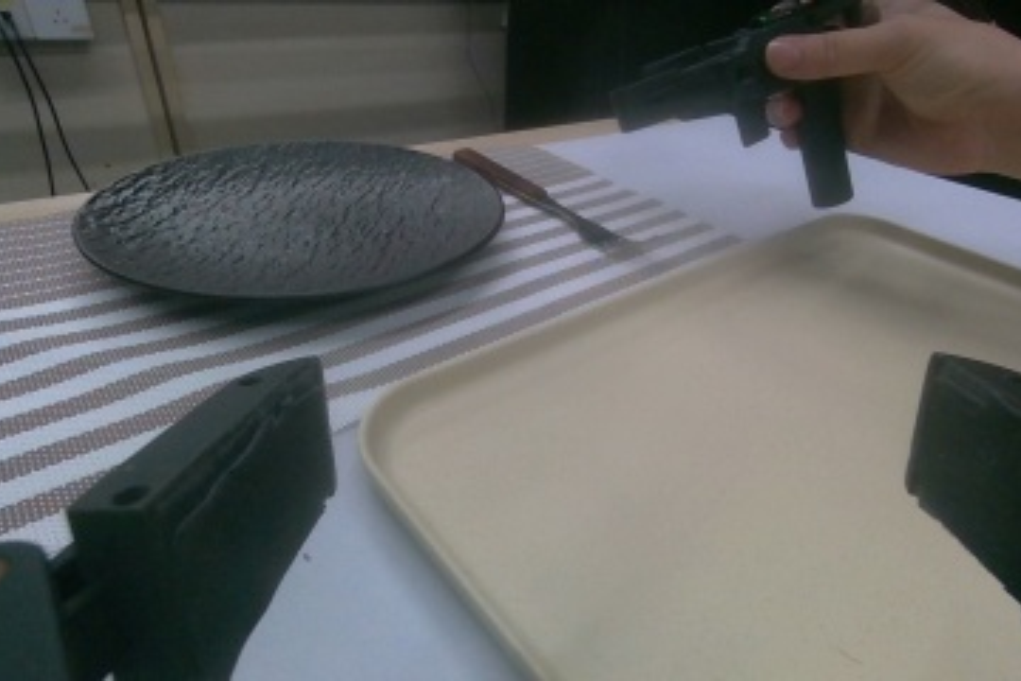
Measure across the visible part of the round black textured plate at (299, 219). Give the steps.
Physical size: about 20.3 cm
Opposite edges: (75, 219), (500, 219)
Size in the image = 500 - 75 = 425 px
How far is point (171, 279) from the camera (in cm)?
26.1
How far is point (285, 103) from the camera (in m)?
1.43
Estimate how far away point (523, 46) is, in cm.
156.6
